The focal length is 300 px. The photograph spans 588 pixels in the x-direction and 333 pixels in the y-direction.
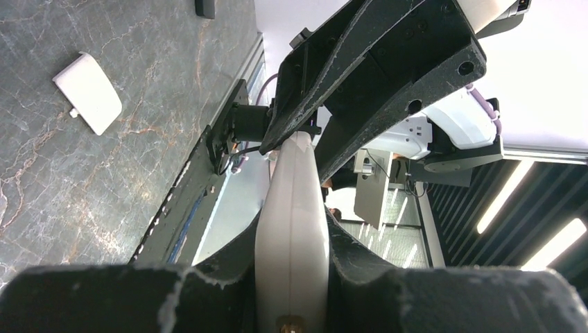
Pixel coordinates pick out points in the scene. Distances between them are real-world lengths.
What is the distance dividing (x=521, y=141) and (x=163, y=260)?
94.4 centimetres

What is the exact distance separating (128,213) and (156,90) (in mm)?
120

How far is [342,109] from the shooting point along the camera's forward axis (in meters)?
0.20

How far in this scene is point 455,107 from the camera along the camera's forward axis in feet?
1.22

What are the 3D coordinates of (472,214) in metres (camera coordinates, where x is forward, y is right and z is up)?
(3.652, 2.131, -0.580)

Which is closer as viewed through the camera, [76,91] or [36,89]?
[36,89]

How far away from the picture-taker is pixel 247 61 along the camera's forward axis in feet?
2.00

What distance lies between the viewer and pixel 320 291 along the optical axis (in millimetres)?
68

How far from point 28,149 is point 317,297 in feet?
0.63

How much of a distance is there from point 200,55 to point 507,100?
757 mm

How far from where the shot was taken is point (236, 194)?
0.59 m

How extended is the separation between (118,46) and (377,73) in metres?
0.20

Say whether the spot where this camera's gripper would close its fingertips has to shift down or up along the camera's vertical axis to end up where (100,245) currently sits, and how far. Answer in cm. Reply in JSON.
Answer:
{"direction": "down", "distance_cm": 4.2}

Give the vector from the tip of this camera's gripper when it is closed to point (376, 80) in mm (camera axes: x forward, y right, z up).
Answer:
(34, 50, 72)

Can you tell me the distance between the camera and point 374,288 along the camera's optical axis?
37 mm

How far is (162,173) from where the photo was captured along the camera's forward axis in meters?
0.32

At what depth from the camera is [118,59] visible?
0.24m

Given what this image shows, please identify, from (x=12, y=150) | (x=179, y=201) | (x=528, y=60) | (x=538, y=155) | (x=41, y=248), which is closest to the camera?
(x=12, y=150)

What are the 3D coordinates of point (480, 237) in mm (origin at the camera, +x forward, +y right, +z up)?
(3465, 2114, -818)

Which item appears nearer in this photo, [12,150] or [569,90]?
[12,150]

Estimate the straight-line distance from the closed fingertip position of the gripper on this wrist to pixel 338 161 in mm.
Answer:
39

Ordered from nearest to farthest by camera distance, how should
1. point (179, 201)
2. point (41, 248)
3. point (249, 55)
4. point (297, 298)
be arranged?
point (297, 298), point (41, 248), point (179, 201), point (249, 55)

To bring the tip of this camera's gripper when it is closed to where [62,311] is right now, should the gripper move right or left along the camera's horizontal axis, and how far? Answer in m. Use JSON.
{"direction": "left", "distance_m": 0.023}

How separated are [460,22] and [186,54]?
295 millimetres

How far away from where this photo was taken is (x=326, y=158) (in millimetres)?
174

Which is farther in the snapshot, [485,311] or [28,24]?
[28,24]

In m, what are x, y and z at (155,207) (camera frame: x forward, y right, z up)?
(0.308, -0.148, -0.041)
